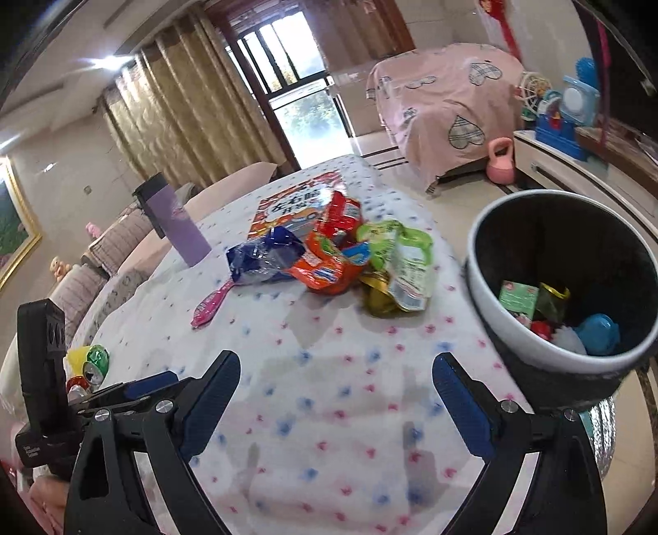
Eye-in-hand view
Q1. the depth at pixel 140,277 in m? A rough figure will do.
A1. 1.5 m

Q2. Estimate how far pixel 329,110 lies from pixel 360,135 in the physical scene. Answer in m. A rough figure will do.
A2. 0.6 m

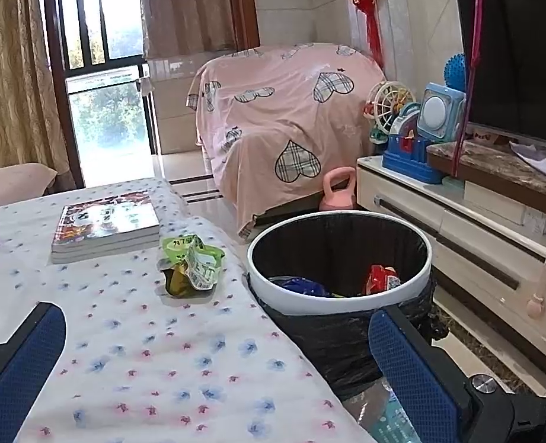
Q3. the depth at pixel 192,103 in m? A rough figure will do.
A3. 2.3 m

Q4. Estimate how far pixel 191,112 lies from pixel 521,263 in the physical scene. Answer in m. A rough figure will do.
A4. 3.4 m

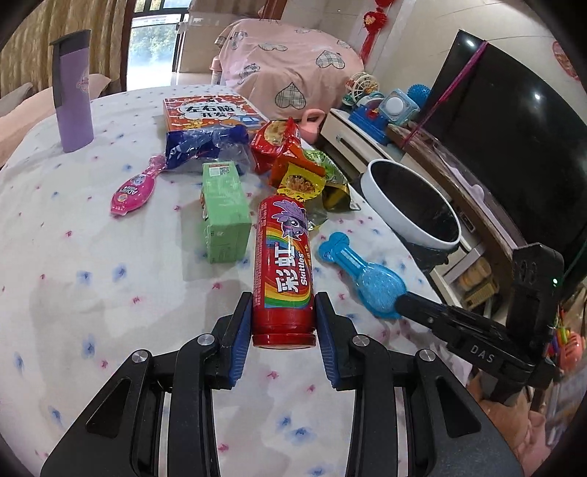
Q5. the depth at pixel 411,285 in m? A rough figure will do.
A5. 0.2 m

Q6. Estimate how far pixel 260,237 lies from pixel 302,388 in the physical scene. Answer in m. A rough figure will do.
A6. 0.1 m

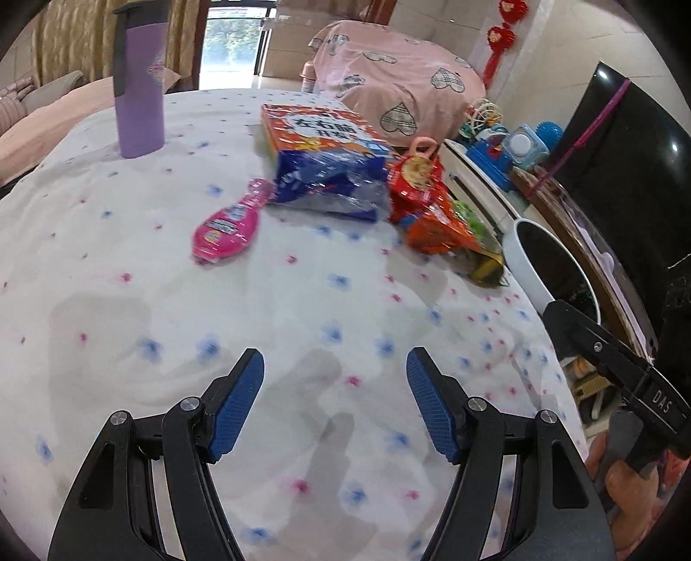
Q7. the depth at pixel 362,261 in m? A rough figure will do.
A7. 0.2 m

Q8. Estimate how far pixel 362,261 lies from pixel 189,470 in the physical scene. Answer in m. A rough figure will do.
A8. 0.2 m

